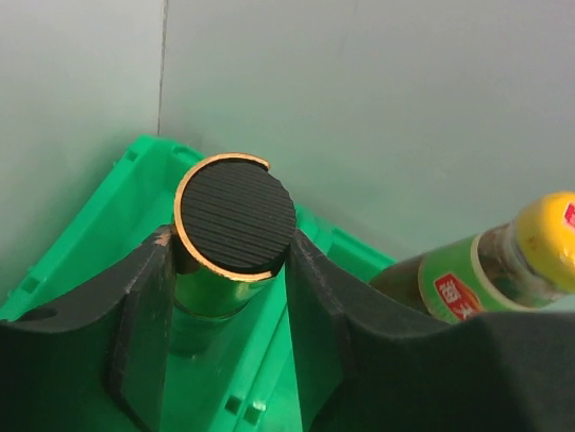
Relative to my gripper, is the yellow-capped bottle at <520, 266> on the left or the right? Should be right.
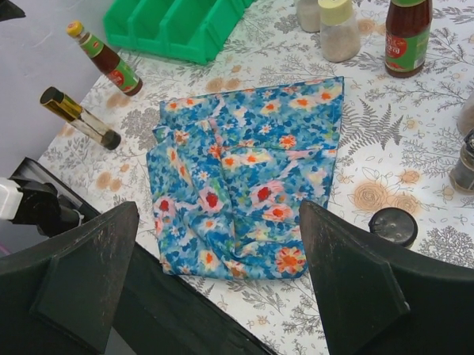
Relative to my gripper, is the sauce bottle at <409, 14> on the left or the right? Should be right.
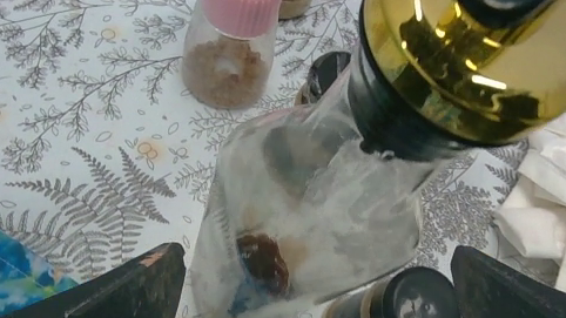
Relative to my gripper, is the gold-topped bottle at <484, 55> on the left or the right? Should be right.
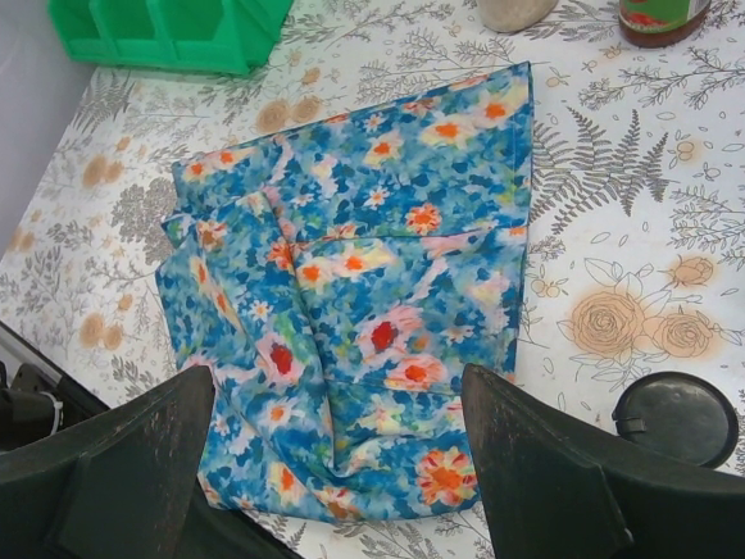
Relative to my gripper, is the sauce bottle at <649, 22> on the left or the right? Should be right.
